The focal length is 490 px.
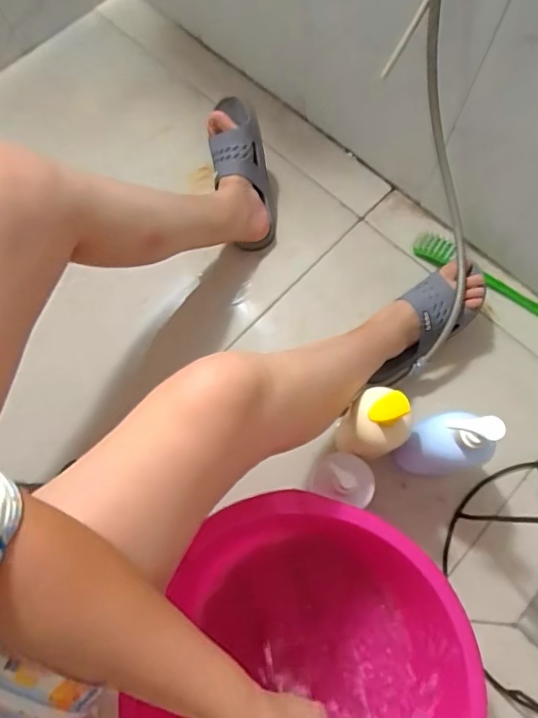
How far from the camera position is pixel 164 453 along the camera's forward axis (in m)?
0.403

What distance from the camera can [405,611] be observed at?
2.273 feet

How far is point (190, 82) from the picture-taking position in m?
1.022

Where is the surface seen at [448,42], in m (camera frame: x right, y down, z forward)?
(0.238, -0.418, 0.631)

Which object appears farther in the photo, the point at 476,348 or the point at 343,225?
the point at 343,225

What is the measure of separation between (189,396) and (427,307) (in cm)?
48.6

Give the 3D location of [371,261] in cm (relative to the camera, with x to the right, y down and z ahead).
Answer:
(19.7, -18.7, 92.1)

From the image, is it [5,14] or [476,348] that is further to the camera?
[5,14]

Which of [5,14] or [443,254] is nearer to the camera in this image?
[443,254]

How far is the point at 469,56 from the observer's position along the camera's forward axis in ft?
2.068

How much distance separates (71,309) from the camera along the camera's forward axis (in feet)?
2.909

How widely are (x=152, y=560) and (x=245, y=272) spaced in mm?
646

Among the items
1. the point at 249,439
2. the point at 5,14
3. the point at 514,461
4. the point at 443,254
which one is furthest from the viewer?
the point at 5,14

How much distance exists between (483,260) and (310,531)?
57.8cm

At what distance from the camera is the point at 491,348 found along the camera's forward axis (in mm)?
839

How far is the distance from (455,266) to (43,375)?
742 millimetres

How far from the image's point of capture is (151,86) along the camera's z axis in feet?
3.346

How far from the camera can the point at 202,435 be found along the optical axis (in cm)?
41.1

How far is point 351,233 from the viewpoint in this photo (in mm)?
911

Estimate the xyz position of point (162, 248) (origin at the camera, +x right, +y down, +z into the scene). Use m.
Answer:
(-0.149, -0.155, 0.690)

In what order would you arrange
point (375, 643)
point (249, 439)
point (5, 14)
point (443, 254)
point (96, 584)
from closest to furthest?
point (96, 584), point (249, 439), point (375, 643), point (443, 254), point (5, 14)

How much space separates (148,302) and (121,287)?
53mm

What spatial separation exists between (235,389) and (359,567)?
0.447 m
